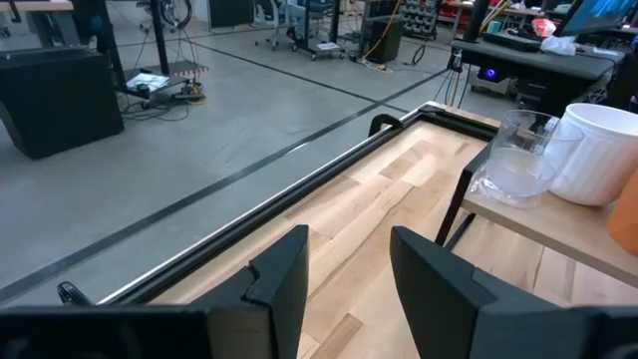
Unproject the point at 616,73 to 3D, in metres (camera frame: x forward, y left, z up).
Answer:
(0.610, -0.561, 0.208)

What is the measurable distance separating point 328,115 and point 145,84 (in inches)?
64.78

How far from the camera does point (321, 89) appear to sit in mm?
3499

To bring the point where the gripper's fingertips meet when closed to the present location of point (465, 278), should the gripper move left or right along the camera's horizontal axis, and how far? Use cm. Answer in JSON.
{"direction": "right", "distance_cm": 2.0}

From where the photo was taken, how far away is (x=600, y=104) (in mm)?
645

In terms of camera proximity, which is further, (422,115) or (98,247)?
(98,247)

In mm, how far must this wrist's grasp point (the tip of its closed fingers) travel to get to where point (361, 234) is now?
394

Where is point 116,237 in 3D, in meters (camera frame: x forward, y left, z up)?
(1.550, 0.995, -0.268)

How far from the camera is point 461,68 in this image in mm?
1217

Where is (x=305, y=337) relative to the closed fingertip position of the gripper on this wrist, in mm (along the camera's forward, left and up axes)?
(242, 28, -150)

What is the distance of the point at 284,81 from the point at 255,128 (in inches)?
48.29

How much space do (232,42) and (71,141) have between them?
3.38 meters

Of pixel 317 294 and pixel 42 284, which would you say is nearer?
pixel 317 294

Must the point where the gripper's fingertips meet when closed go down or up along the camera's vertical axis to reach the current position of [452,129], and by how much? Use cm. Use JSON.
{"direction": "up", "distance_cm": 16.1}

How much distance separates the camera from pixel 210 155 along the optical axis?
88.11 inches

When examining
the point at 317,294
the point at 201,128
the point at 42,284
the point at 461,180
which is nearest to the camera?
the point at 461,180

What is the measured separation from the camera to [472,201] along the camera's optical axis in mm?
345

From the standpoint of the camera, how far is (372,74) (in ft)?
13.43

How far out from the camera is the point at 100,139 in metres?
2.28

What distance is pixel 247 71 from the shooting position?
380.1cm

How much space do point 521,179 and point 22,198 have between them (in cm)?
229.8

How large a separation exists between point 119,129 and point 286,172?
4.302 ft

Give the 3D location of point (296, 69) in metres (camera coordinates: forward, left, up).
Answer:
(4.014, 0.317, 1.405)

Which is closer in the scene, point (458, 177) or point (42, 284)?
point (458, 177)

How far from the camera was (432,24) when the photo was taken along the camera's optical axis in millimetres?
5645

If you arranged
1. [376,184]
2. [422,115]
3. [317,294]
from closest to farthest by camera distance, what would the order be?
[317,294], [376,184], [422,115]

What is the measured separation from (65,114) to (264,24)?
4.25 m
